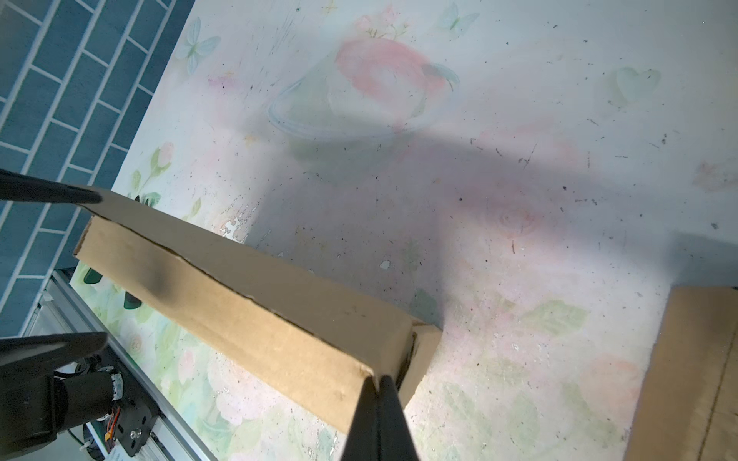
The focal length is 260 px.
L/R offset to the cardboard at pixel (x=675, y=388) from the tips?
Answer:
right 21.1 cm
How far must the jaws travel forward to reach the level of the cardboard at pixel (x=675, y=388)?
Answer:
about 5.5 cm
